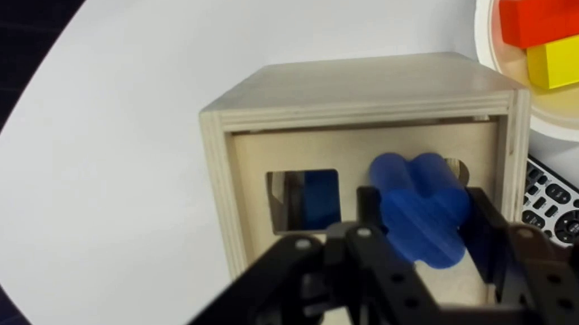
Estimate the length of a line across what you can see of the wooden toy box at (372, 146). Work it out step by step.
Real span ≈ 13.8 cm
Endpoints: (211, 179), (529, 115)
Span in pixels = √((529 − 211)² + (179 − 115)²) = 324 px
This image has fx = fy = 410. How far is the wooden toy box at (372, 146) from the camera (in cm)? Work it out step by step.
Distance = focal length × real span ÷ span in pixels = 410 × 13.8 ÷ 324 = 17.5 cm
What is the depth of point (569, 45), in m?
0.26
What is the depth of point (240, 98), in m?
0.19
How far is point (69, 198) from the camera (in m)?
0.35
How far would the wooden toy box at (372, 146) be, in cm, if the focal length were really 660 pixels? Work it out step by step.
Distance = focal length × real span ÷ span in pixels = 660 × 13.8 ÷ 324 = 28.1 cm
